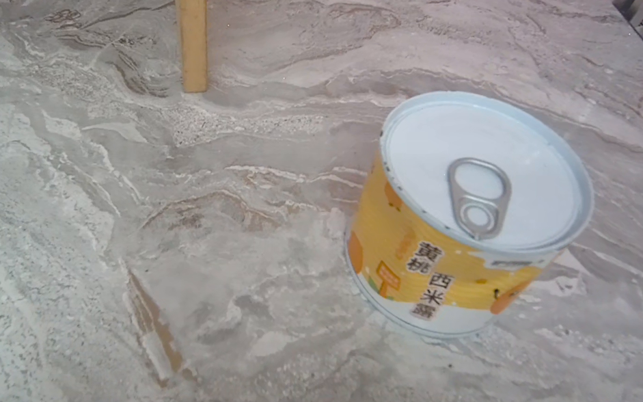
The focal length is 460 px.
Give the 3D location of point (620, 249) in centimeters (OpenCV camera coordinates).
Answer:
(14.1, 2.1, 25.9)

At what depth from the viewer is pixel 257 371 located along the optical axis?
7.23 inches

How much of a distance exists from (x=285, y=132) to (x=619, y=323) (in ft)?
0.577

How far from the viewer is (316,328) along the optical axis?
20.0 cm

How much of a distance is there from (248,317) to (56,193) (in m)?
0.115

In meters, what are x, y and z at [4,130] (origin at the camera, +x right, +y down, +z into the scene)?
(-0.179, -0.037, 0.230)

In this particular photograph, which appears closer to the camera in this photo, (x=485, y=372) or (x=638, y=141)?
(x=485, y=372)

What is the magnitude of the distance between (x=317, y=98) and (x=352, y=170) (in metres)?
0.058

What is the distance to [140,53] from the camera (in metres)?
0.288

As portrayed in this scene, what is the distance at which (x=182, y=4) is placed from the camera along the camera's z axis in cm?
23.0

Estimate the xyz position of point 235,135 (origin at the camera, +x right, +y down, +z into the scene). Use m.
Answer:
(-0.051, -0.036, 0.260)

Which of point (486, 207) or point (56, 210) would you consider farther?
point (56, 210)

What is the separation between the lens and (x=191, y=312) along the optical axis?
0.192 meters

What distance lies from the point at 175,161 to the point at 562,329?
0.194 m

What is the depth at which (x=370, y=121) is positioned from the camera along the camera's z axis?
286mm

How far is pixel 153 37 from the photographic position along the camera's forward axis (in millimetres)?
301

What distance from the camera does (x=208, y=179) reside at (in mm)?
236

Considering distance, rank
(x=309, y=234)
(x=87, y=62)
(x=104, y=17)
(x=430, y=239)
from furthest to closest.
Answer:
(x=104, y=17) > (x=87, y=62) > (x=309, y=234) > (x=430, y=239)

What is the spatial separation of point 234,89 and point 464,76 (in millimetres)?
156

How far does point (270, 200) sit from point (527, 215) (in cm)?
11.3

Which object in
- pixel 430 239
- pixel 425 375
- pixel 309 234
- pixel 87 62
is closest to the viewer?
pixel 430 239

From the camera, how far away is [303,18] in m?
0.342
